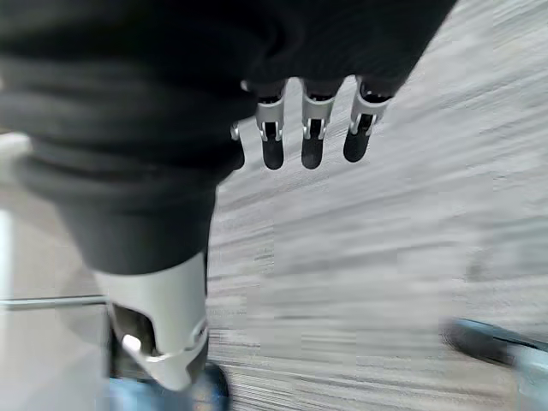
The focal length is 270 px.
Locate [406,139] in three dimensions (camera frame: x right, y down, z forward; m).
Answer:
(0.329, -0.181, 0.620)

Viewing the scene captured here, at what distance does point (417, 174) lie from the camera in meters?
0.598

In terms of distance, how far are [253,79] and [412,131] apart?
0.678m

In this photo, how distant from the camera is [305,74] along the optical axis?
0.197 ft

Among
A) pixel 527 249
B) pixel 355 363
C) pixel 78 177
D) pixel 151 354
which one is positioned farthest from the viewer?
pixel 355 363

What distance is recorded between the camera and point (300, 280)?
0.742 meters

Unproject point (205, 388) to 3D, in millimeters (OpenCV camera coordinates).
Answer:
(-174, 516, 816)

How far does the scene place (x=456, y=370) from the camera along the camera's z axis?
52.1cm

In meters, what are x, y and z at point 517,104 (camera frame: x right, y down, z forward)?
(0.488, -0.217, 0.511)

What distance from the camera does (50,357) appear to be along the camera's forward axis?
1166mm

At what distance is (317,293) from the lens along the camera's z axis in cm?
70.8

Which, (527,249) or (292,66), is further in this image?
(527,249)

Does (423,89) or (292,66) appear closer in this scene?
(292,66)

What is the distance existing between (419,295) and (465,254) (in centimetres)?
12.2

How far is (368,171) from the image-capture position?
663 mm

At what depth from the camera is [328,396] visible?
0.662 metres

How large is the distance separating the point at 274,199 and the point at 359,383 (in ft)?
1.707

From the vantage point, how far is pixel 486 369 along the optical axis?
49.3cm

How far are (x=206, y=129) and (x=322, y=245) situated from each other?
27.15 inches

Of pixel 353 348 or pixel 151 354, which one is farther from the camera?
pixel 353 348

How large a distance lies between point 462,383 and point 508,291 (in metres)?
0.195

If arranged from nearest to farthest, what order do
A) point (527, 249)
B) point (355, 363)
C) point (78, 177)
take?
point (78, 177) → point (527, 249) → point (355, 363)

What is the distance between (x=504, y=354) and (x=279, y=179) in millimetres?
631
